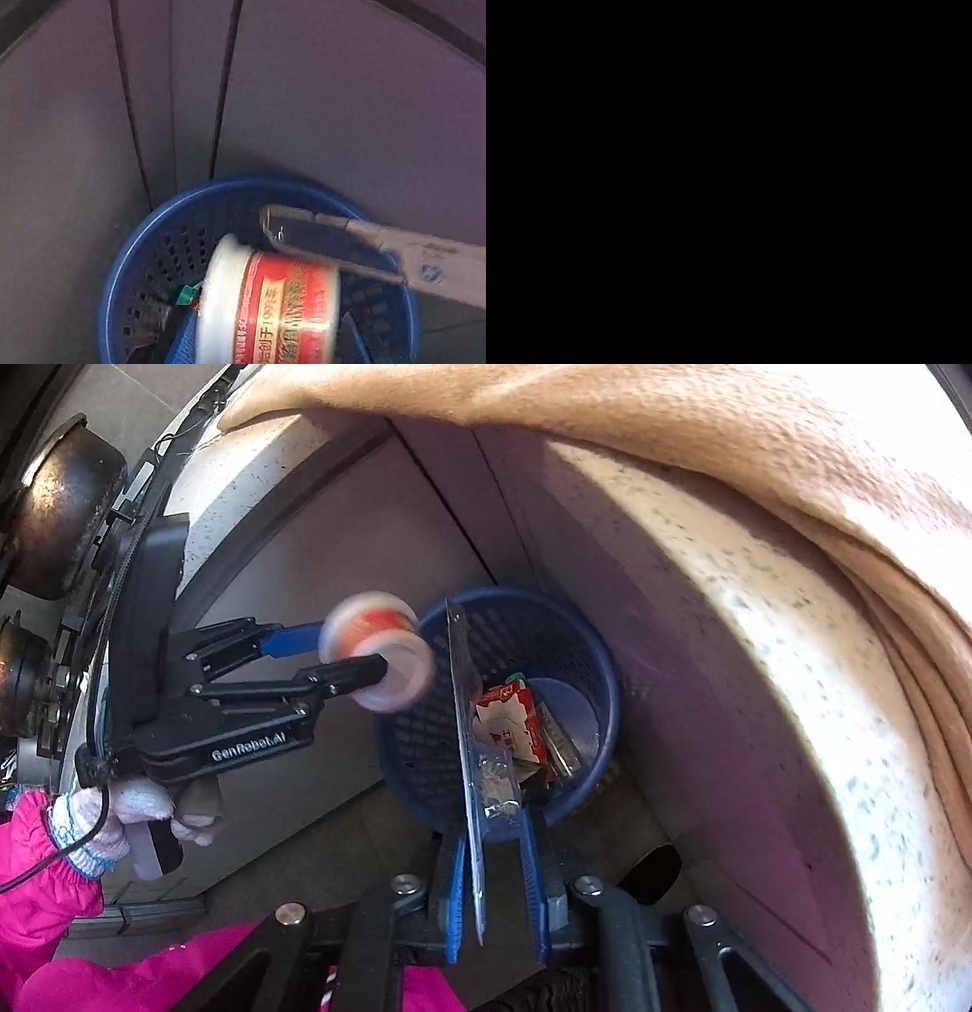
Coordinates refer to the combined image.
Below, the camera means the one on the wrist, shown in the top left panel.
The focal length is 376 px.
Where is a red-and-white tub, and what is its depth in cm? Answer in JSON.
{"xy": [266, 327], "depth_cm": 10.4}
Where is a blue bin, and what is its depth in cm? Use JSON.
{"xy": [127, 300], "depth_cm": 28.4}
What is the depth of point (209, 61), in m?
0.238
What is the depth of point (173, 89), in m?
0.279
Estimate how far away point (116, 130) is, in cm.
22.7
